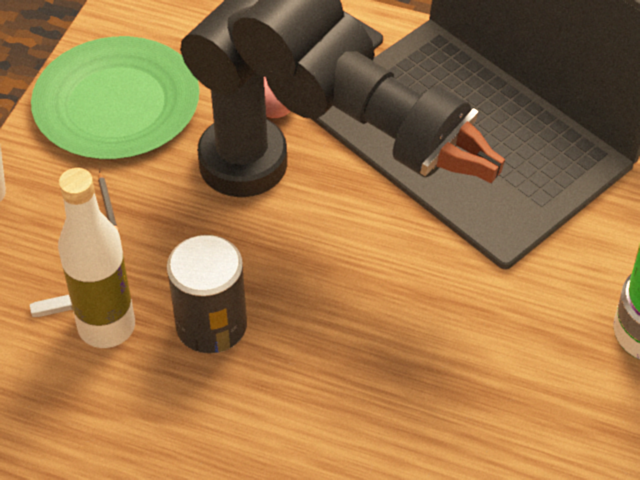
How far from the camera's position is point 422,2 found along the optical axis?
2915mm

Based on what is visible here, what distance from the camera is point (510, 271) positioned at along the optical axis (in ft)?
5.177

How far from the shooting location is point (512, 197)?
1.625 meters

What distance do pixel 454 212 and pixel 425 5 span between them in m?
1.368

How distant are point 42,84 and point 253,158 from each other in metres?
0.290

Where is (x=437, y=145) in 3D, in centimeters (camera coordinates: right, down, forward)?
(11.1, -8.9, 140.1)

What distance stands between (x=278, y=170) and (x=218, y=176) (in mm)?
67

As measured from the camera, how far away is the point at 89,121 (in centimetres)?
171.0

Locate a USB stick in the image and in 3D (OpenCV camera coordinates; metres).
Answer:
(51, 306), at (-0.280, 0.069, 1.543)

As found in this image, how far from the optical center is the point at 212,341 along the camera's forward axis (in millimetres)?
1494

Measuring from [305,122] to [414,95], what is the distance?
0.314 metres

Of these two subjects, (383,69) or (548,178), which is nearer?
(383,69)

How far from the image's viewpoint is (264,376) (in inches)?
59.01

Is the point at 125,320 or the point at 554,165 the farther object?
the point at 554,165

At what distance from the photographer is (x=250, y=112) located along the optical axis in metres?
1.565

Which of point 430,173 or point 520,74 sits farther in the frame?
point 520,74

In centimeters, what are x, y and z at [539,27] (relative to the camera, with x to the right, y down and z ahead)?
(24.6, -23.9, 166.2)

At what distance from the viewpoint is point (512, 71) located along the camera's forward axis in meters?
1.732

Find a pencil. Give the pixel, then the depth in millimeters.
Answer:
(107,200), 1633 millimeters
